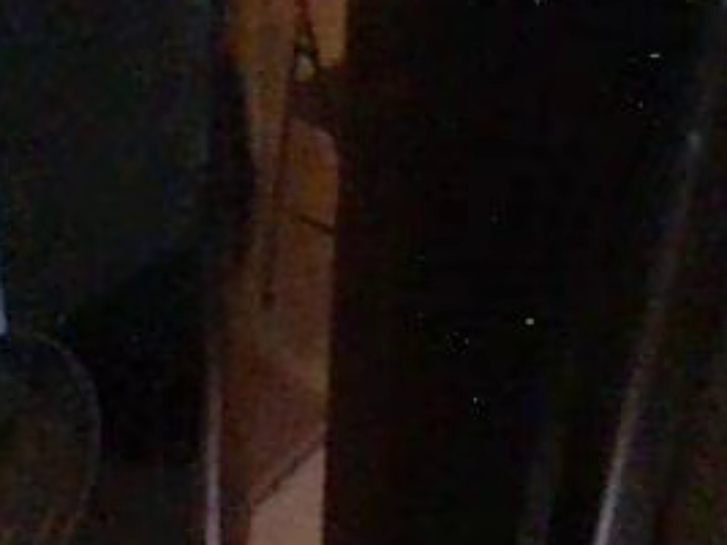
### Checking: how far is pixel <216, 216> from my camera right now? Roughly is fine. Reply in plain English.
Looking through the camera, pixel <216, 216> is about 4in away.

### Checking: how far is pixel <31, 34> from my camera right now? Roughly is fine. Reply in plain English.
Looking through the camera, pixel <31, 34> is about 3in away.

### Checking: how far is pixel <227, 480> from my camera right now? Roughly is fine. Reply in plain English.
Looking through the camera, pixel <227, 480> is about 4in away.

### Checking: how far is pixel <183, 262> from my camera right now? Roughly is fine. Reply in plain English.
Looking through the camera, pixel <183, 262> is about 4in away.

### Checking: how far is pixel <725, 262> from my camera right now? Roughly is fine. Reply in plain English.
Looking through the camera, pixel <725, 262> is about 4in away.

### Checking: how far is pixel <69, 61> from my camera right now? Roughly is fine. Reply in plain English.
Looking through the camera, pixel <69, 61> is about 3in away.

